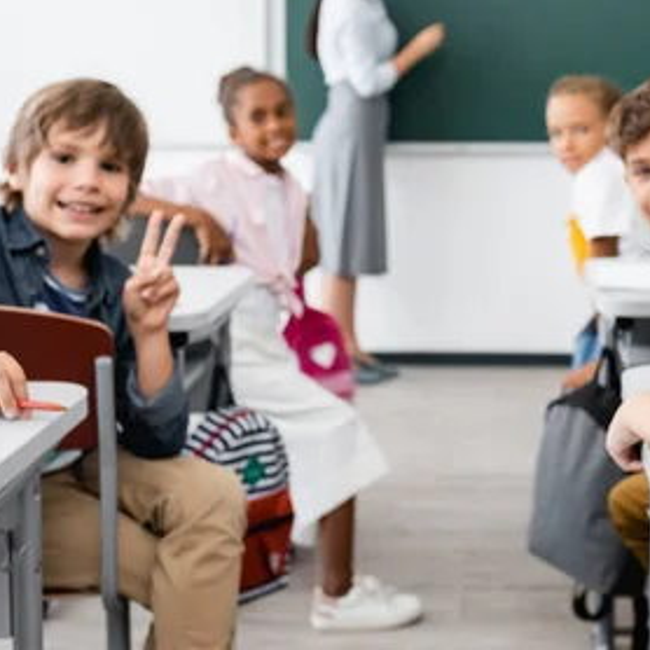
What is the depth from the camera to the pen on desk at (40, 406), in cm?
162.4
